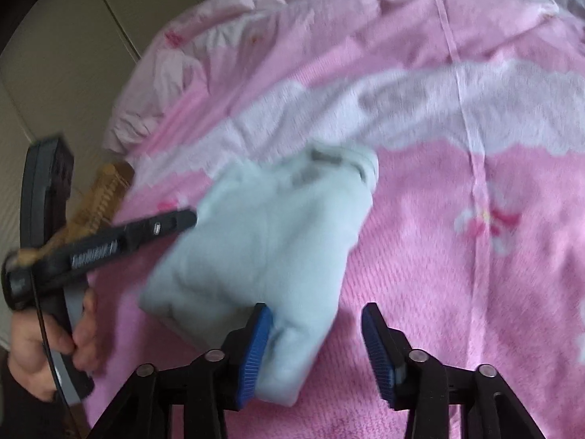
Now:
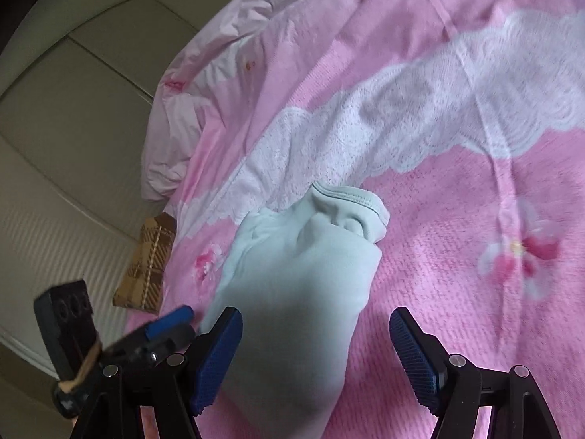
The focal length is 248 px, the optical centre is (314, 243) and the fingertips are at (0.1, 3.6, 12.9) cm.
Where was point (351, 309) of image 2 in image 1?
[344, 238]
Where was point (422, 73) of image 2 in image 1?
[423, 82]
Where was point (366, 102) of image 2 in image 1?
[367, 92]
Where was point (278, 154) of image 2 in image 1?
[269, 119]
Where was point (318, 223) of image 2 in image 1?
[317, 168]
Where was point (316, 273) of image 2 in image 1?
[311, 208]
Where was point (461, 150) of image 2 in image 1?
[445, 142]
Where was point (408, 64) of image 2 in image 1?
[411, 72]
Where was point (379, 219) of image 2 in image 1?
[372, 177]
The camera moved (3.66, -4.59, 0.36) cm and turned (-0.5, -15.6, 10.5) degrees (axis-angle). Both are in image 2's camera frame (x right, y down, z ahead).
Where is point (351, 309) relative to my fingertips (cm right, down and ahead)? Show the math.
In image 1: (344, 238)
Lens distortion: small
Without the rotation = (344, 238) rotated by (0.5, 15.6, -10.5) degrees = (415, 223)
Disparity in y = 223 - 309 = -86 px
Pixels from centre = 223 - 243 = -20 px
Depth = (focal length * move down - pixels from centre * move ahead) / disparity = (248 * (-4.59) - (-20) * 0.36) / (-86) = (-1138.32 - (-7.2)) / (-86) = -1131.12 / (-86) = 13.2 cm
Right of the camera = (x - centre x) * depth / focal length = (351 - 314) * 13.2 / 248 = 2.0 cm
Down from the camera = (y - centre y) * depth / focal length = (309 - 243) * 13.2 / 248 = 3.5 cm
From the fingertips = (right, down, depth) - fingertips = (2.0, 3.5, 13.2) - (0.1, 3.6, 12.9) = (1.9, -0.1, 0.3) cm
Would the fingertips close on that exact spot? yes
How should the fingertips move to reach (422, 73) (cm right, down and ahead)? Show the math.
In image 1: (423, 82)
Lens distortion: large, but it mostly cancels out here
Without the rotation = (423, 82) rotated by (0.5, 15.6, -10.5) degrees = (478, 26)
Disparity in x = 478 - 422 = 56 px
Pixels from centre = 478 - 314 = 164 px
Depth = (focal length * move right - pixels from centre * move ahead) / disparity = (248 * 3.66 - 164 * 0.36) / 56 = (907.68 - 59.04) / 56 = 848.64 / 56 = 15.2 cm
Right of the camera: about 8.8 cm
Down from the camera: about -13.8 cm
From the fingertips = (right, down, depth) - fingertips = (8.8, -13.8, 15.2) - (0.1, 3.6, 12.9) = (8.7, -17.4, 2.3) cm
Would the fingertips close on that exact spot? no
